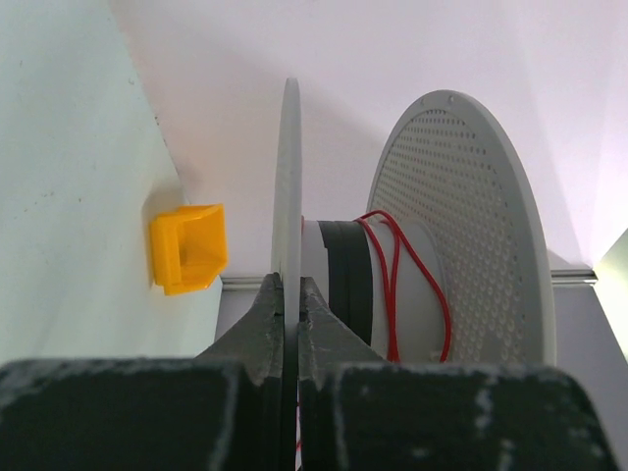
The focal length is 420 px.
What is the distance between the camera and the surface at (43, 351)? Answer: 39 cm.
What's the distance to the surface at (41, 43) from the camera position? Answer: 39 cm.
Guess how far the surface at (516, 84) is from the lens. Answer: 65 cm.
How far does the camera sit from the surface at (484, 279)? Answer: 14 cm.
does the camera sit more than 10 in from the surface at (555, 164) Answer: Yep.
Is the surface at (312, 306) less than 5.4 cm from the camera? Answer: Nope.
